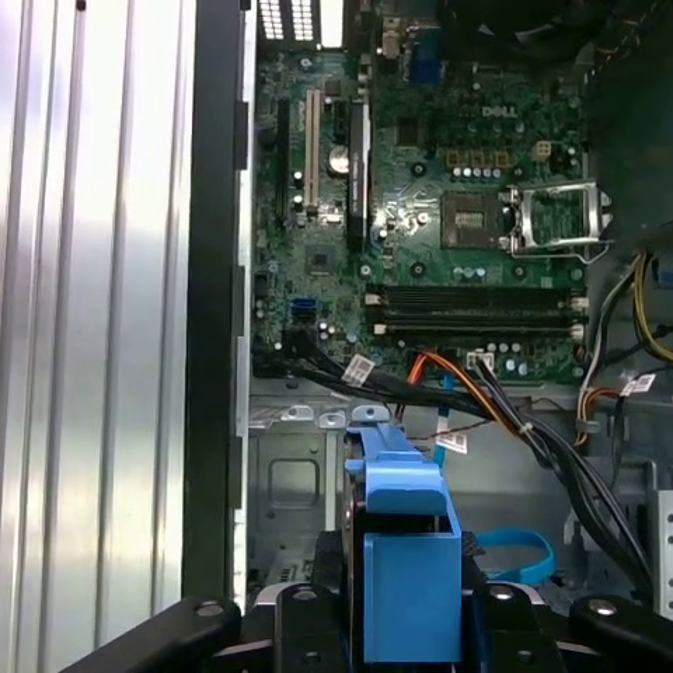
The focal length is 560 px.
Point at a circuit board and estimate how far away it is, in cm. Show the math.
Location: (474, 133)
Edges: (415, 352), (424, 86)
Span in pixels = √((424 − 415)² + (352 − 86)²) = 266 px
Actual span ≈ 20.2 cm
Depth = focal length × actual span / span in pixels = 560 × 20.2 / 266 = 42.5 cm
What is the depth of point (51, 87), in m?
0.43
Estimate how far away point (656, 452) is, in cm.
32.0
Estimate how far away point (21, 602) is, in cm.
40.6
